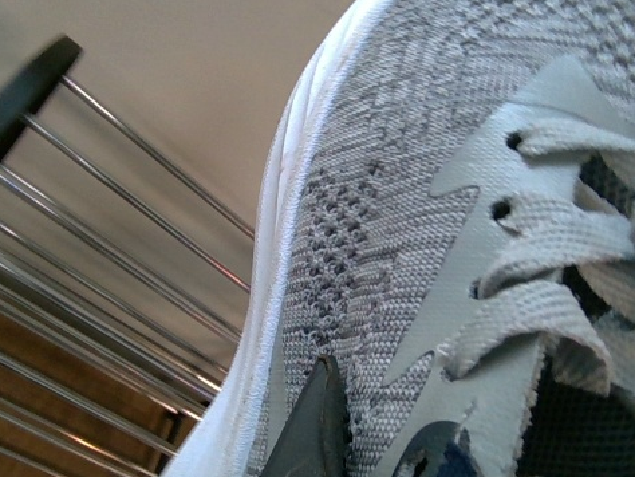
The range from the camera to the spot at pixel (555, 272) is 76mm.
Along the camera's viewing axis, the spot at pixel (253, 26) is 440mm out.
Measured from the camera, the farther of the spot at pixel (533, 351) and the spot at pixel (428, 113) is the spot at pixel (428, 113).
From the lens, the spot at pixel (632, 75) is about 105mm away.
